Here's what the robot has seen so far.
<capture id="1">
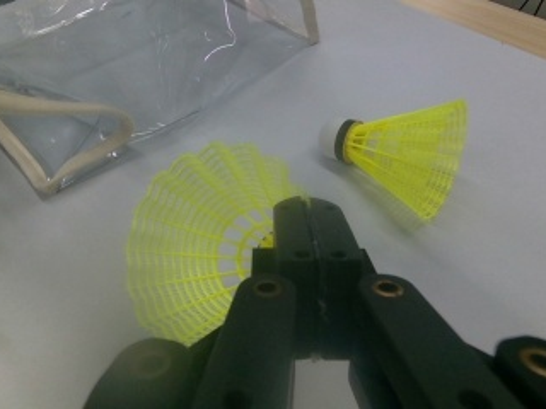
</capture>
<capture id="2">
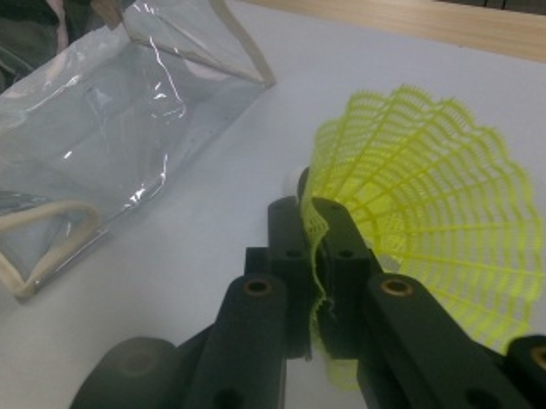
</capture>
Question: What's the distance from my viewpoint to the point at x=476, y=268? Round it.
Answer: approximately 17 cm

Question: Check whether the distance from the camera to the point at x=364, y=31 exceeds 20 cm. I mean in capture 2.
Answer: yes

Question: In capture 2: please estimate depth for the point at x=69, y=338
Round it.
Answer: approximately 21 cm

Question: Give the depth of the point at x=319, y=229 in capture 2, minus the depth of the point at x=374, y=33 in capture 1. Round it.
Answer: -23 cm

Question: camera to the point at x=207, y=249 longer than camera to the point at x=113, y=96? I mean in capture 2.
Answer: no

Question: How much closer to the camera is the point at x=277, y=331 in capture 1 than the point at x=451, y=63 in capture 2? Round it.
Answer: 23 cm

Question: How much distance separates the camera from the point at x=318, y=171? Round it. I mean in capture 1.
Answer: approximately 24 cm

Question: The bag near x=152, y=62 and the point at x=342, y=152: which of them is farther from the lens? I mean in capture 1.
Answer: the bag near x=152, y=62

